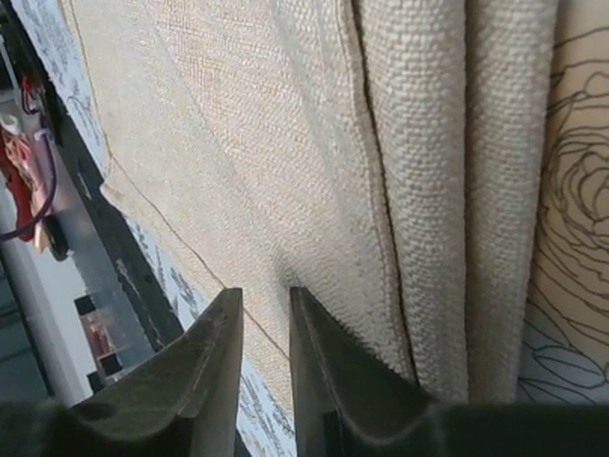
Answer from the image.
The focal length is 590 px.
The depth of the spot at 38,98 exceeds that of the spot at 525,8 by 43 centimetres.
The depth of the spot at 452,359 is 9 centimetres.
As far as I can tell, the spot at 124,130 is 24 centimetres from the camera.
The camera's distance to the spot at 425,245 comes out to 8 centimetres.
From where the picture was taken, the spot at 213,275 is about 21 centimetres away.
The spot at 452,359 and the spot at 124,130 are 19 centimetres apart.
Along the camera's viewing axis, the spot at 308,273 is 13 centimetres out.
